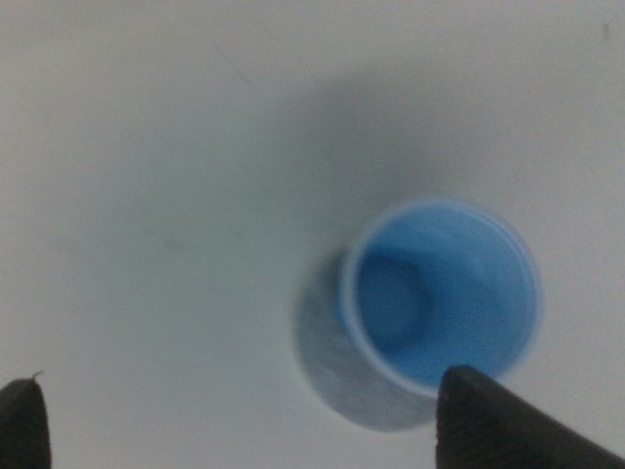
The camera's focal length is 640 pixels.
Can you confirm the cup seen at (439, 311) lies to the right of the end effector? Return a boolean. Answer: True
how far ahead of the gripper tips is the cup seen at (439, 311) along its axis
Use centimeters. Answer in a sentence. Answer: Along the gripper's pointing direction, the cup seen at (439, 311) lies ahead of the fingertips by 14.9 cm.
